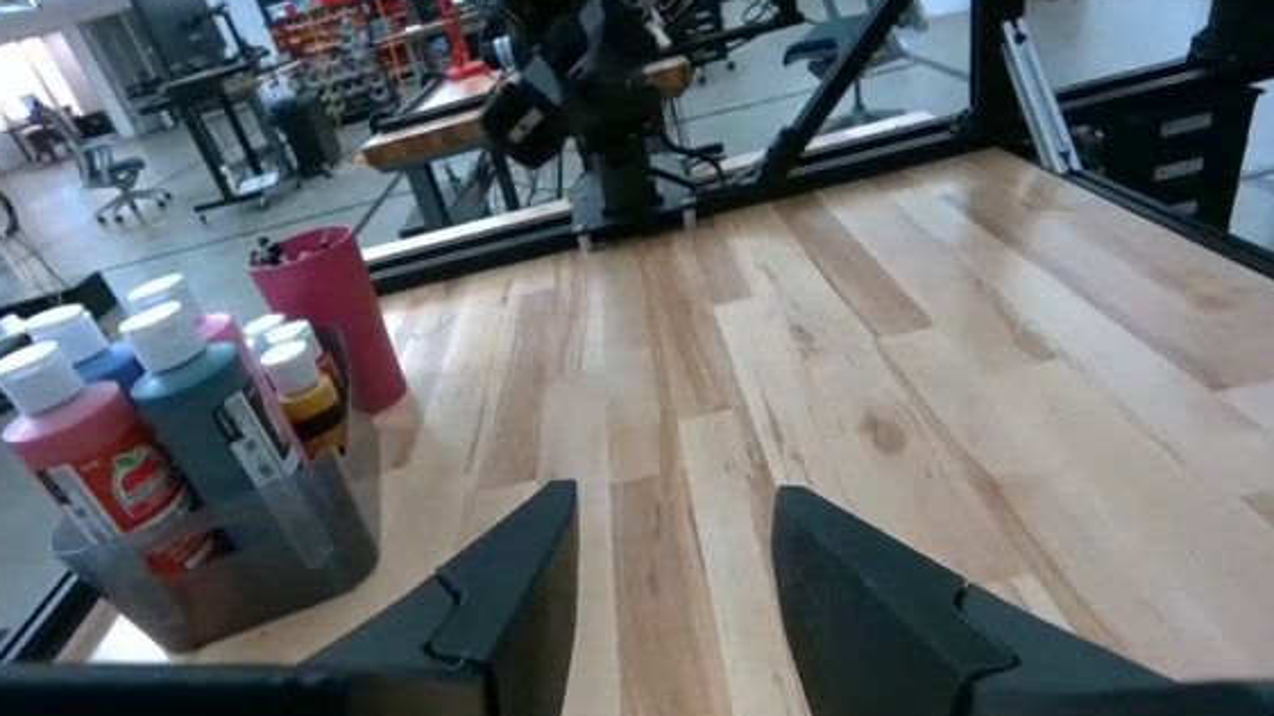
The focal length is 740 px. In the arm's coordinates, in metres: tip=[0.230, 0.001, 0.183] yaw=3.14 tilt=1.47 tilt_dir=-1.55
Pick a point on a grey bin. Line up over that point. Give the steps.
Grey bin: at (221, 551)
Going straight down, the gripper lands: below the picture
Offset right in the picture ≈ -0.236 m
Offset up in the picture ≈ 0.203 m
Picture right, in the arm's axes = (cos(yaw), sin(yaw)) = (cos(3.14), sin(3.14)) = (-1.000, 0.002)
Picture up, in the arm's axes = (-sin(yaw), cos(yaw)) = (-0.002, -1.000)
Move = offset right * picture right + offset up * picture up = -0.236 * (-1.000, 0.002) + 0.203 * (-0.002, -1.000) = (0.236, -0.203) m
Target = tip + move = (0.230, 0.001) + (0.236, -0.203) = (0.466, -0.202) m
Length of the move = sqrt(0.236^2 + (-0.203)^2) = 0.311 m
Lined up already (within 0.02 m)? 0.311 >= 0.02, so no
